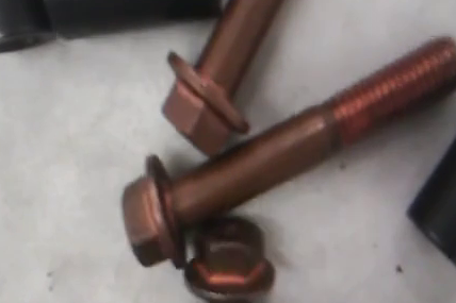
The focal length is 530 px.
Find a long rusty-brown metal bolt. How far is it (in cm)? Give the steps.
Position in the image: (161, 206)
Endpoints: (128, 236), (427, 43)
Size in the image = sqrt((427 - 128)**2 + (236 - 43)**2) = 356 px
Real size ~ 6.4 cm
Depth = focal length * real size / size in the image = 530 * 6.4 / 356 = 9.5 cm
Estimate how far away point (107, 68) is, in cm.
10.2
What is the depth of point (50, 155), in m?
0.105
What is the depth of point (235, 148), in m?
0.099
